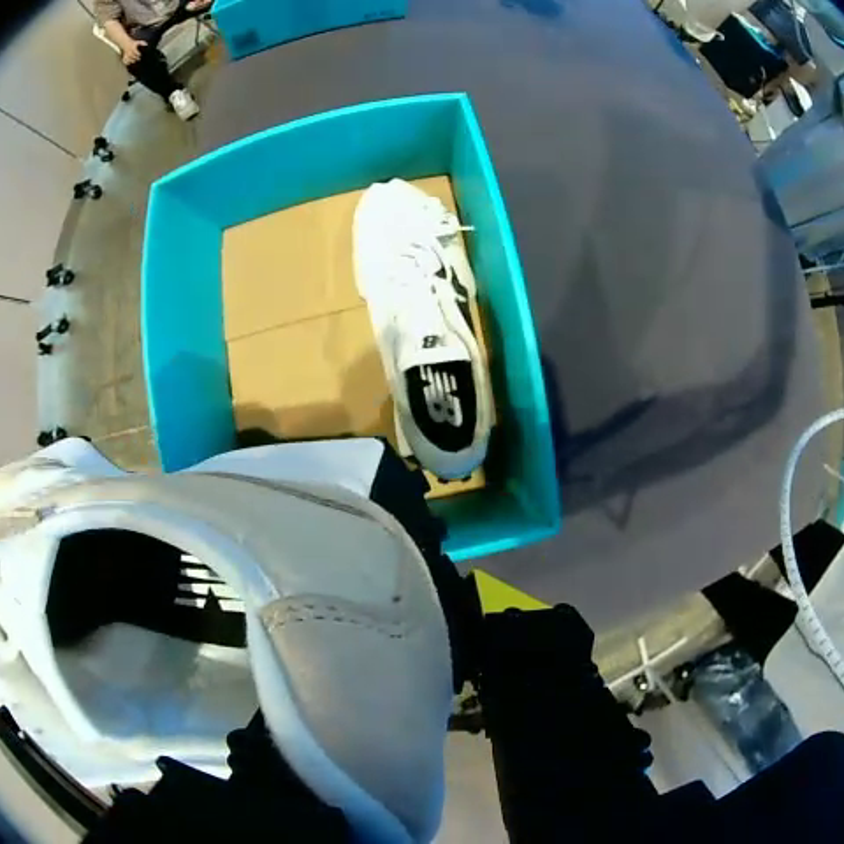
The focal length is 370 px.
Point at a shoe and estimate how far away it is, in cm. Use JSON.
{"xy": [414, 273], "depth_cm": 28.3}
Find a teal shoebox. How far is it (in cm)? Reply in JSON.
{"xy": [350, 148], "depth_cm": 27.1}
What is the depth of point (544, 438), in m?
0.249
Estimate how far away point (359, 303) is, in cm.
36.4
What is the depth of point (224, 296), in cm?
35.2
